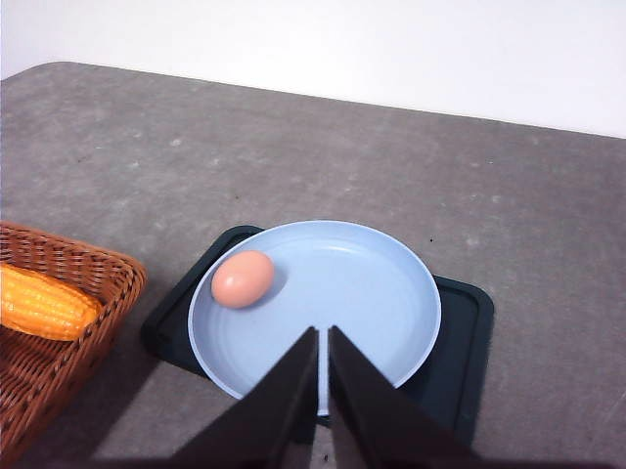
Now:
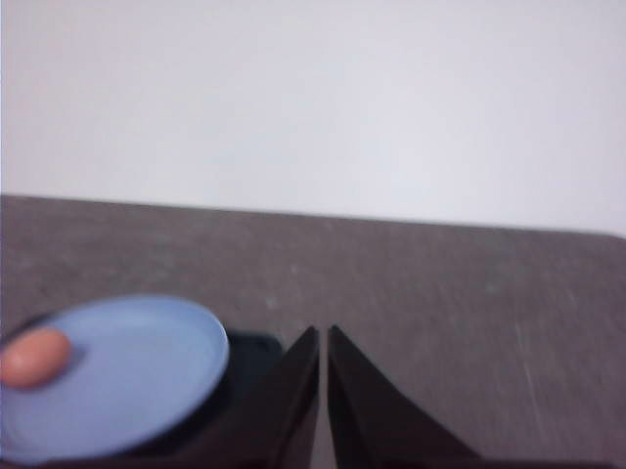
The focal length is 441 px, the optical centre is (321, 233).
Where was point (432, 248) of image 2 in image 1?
out of view
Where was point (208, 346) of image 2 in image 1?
[412, 291]
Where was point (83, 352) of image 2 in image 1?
[285, 274]
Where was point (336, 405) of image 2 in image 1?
on the gripper
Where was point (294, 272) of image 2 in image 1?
[497, 202]
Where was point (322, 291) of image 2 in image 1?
[534, 233]
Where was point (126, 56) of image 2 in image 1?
out of view
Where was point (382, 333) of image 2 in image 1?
[619, 303]
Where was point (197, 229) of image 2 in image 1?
[378, 134]
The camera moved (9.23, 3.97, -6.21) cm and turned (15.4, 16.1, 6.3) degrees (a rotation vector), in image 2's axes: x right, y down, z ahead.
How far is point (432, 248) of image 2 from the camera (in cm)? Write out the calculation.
Same point in image 1: out of view, so can't triangulate
Estimated depth ~ 68.2 cm
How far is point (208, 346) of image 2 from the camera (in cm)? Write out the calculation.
Same point in image 1: (412, 291)
Lens distortion: small
Corrected for the turn = (412, 291) rotated by (-15.4, -16.1, -6.3) degrees = (301, 413)
Parallax in x = 301 - 208 = 93 px
Pixels from centre = 301 - 321 = -20 px
Depth = (focal length * move right - pixels from centre * move ahead) / parallax = (441 * 9.23 - (-20) * (-6.21)) / 93 = (4070.43 - 124.2) / 93 = 3946.23 / 93 = 42.4 cm
